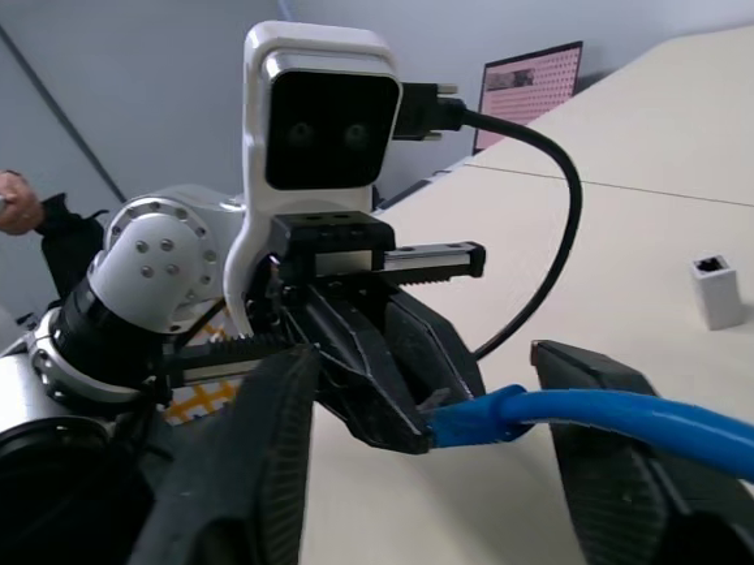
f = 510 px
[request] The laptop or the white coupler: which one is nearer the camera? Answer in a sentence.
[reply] It looks like the white coupler is nearer.
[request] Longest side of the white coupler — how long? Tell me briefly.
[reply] About 3.6 cm.
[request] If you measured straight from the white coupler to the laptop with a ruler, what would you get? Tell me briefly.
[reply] approx 77.6 cm
